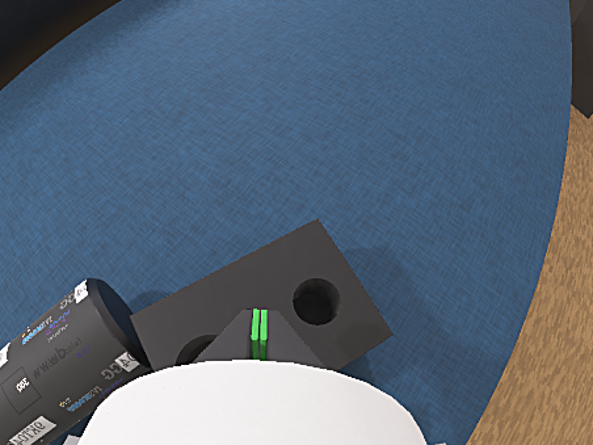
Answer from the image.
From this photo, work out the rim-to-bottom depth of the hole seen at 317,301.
3.3 cm
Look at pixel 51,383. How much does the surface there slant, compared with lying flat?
28 deg
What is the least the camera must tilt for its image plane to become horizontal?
27 deg
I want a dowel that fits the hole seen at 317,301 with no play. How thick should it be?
2.5 cm
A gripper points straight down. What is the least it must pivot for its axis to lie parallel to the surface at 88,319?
88 deg
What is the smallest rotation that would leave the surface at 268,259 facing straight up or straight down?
0 deg
